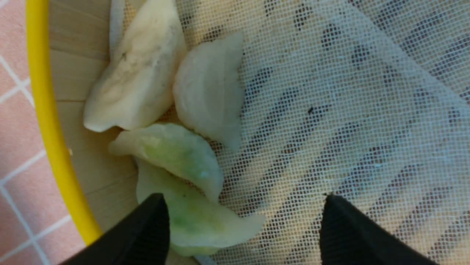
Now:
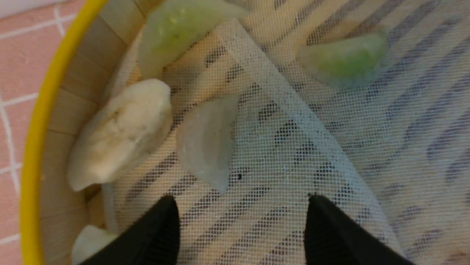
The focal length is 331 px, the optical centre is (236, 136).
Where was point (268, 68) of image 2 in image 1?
out of view
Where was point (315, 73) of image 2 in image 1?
out of view
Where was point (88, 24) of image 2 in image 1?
out of view
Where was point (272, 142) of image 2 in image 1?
[319, 45]
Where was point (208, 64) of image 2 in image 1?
out of view
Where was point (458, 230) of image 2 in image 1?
out of view
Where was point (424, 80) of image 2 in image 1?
out of view
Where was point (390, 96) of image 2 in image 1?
out of view
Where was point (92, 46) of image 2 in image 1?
out of view
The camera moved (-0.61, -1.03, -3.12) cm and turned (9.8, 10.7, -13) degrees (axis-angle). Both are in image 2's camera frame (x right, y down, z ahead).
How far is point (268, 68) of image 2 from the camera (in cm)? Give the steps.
In image 1: out of view, so can't triangulate
Depth ≈ 16.7 cm
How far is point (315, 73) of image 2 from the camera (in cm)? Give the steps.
In image 1: out of view, so can't triangulate
Depth ≈ 16.6 cm
